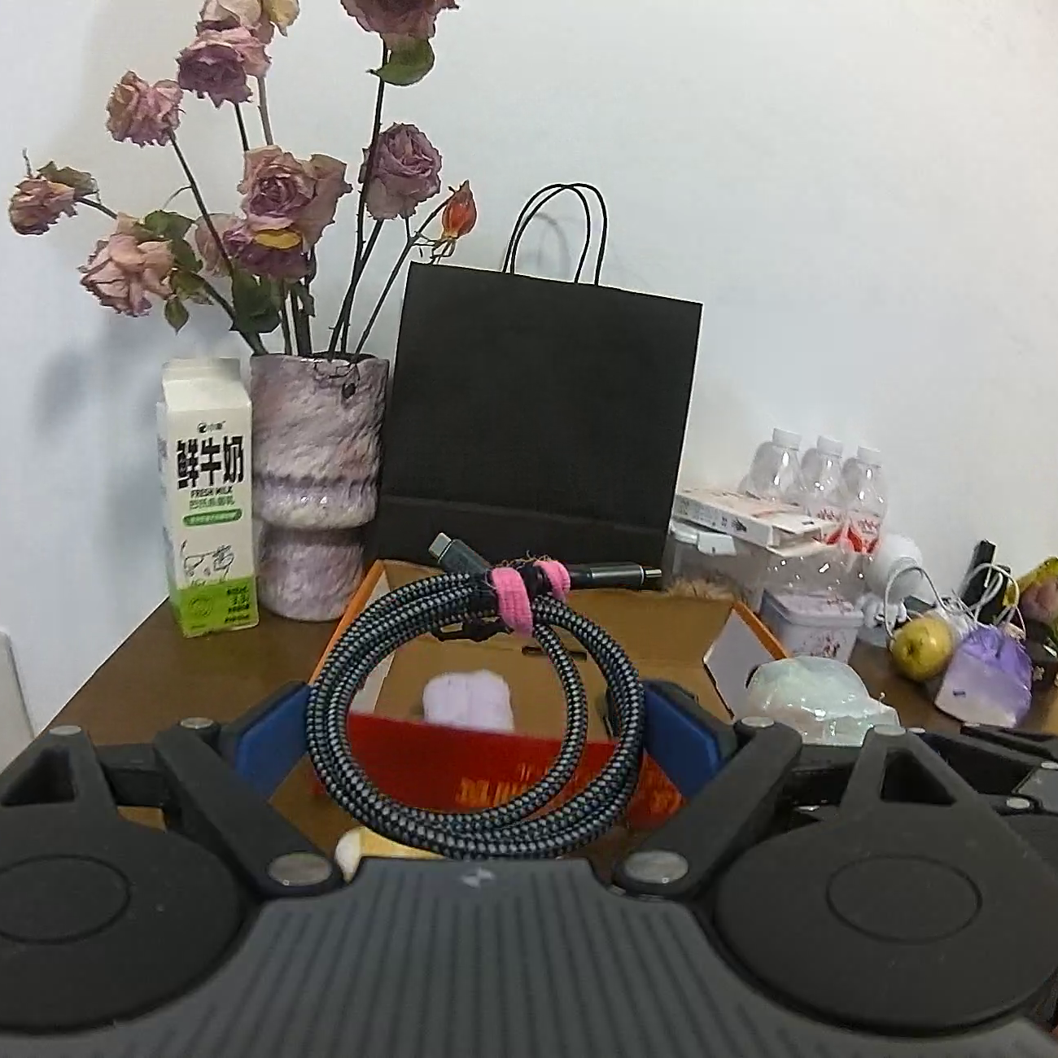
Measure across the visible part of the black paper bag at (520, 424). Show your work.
Physical span: about 24.9 cm
Endpoints: (388, 407), (681, 445)
Apparent span = sqrt((681 - 388)^2 + (445 - 407)^2) = 295 px
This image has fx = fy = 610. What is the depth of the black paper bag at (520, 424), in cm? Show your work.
Depth = focal length * physical span / apparent span = 610 * 24.9 / 295 = 51.5 cm
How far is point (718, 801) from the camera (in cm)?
7.4
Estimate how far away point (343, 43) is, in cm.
46.9
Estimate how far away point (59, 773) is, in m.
0.08
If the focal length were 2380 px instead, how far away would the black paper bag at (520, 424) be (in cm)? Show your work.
Depth = focal length * physical span / apparent span = 2380 * 24.9 / 295 = 200.9 cm
